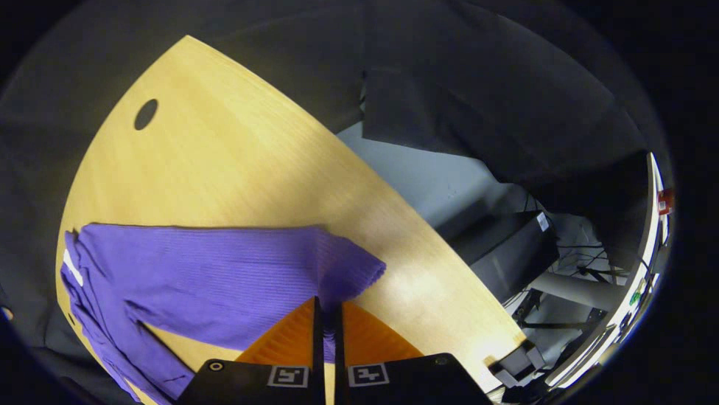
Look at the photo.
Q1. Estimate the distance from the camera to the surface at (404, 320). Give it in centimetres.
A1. 18.2 centimetres

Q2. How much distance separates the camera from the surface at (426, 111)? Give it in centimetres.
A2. 77.1 centimetres

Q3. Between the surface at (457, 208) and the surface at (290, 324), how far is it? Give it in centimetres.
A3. 112.8 centimetres

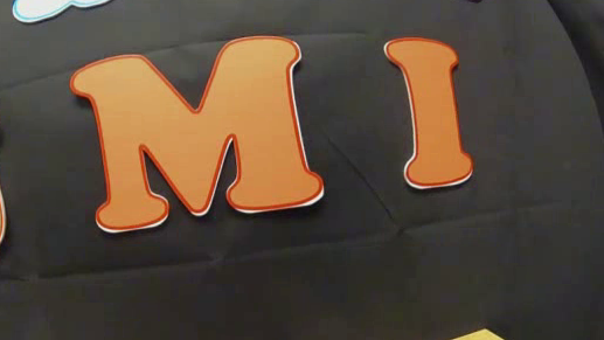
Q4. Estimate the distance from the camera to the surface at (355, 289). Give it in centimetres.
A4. 67.5 centimetres

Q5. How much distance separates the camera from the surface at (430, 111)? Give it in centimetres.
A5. 66.1 centimetres

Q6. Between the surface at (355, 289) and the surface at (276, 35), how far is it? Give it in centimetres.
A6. 53.1 centimetres

